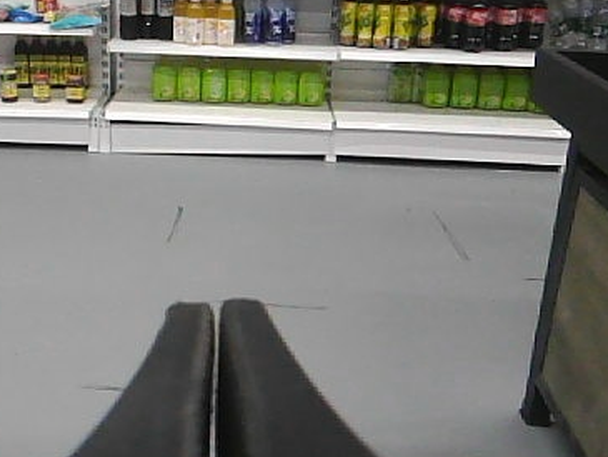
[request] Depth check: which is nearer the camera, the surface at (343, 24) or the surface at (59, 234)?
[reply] I'd say the surface at (59, 234).
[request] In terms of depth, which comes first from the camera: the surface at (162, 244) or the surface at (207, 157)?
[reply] The surface at (162, 244) is nearer.
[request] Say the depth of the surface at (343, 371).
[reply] 1.55 m from the camera.
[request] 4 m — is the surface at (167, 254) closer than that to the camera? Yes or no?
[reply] Yes
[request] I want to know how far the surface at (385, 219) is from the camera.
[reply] 2.64 m or so.
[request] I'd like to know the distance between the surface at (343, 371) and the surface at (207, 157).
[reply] Somewhere around 1.63 m.
